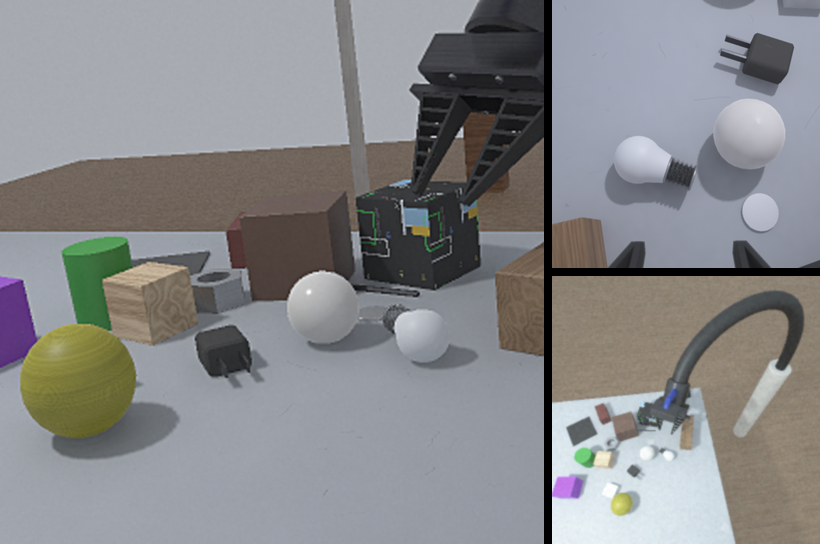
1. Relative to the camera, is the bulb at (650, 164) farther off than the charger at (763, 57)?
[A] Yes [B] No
B
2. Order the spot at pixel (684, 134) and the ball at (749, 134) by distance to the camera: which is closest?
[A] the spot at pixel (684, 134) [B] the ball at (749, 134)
B
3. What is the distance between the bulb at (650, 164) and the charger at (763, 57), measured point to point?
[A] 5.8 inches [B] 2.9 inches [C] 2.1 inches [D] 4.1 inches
D
